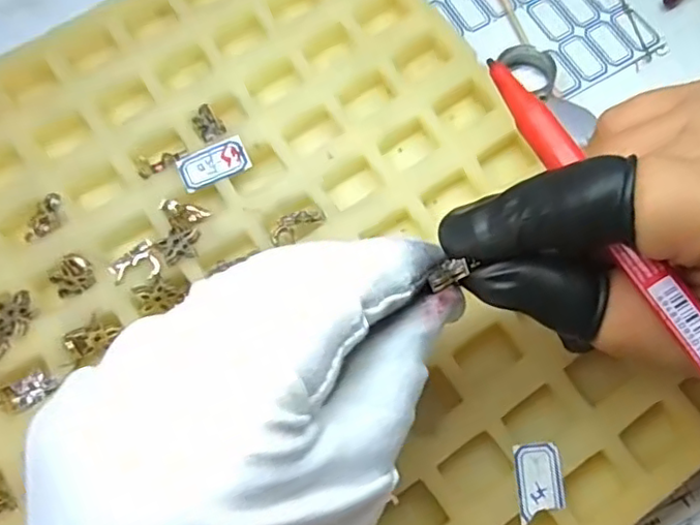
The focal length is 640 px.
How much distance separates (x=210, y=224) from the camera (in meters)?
0.23

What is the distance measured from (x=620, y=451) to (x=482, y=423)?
4.4 cm

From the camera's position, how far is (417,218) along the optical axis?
0.23 metres

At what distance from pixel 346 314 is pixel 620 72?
0.20 meters

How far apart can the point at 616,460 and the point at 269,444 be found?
12.5 centimetres

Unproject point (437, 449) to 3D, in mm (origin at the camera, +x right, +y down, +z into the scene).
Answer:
(28, 59, 198)

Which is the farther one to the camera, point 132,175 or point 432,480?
point 132,175

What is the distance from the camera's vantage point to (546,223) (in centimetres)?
14.1

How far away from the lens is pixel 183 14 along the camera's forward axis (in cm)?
26.5

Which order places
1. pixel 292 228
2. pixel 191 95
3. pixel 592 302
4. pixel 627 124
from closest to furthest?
1. pixel 592 302
2. pixel 627 124
3. pixel 292 228
4. pixel 191 95

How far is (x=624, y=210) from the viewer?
12.9 centimetres

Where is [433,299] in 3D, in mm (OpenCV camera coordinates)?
(20, 9, 152)

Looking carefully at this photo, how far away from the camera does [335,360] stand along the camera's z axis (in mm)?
126

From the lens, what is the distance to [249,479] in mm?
112

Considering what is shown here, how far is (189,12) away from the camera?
266 millimetres

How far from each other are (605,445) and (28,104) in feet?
0.79

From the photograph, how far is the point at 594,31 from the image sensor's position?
26.4 cm

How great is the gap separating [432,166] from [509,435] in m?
0.10

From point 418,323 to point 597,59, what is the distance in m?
0.17

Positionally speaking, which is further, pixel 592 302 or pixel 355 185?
pixel 355 185

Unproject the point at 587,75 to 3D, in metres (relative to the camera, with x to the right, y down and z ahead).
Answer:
(0.100, -0.078, 0.258)

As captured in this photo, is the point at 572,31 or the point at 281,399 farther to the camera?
the point at 572,31

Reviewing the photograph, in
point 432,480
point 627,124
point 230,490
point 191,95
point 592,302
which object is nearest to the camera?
point 230,490
